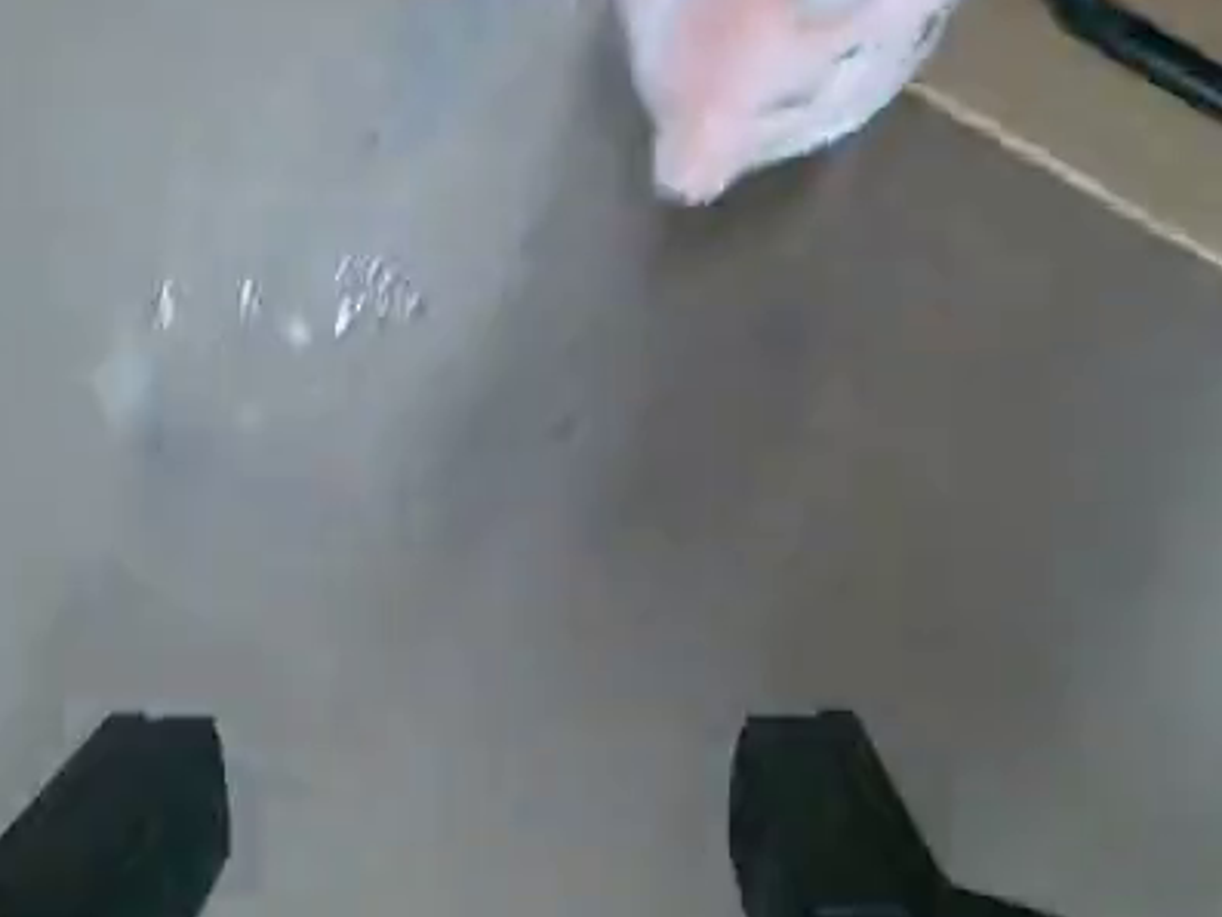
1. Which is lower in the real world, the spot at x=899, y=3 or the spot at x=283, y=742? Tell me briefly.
It's the spot at x=283, y=742.
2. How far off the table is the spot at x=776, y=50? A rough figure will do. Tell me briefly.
It's 243 millimeters up.
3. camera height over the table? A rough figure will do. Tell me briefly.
It's 499 millimeters up.
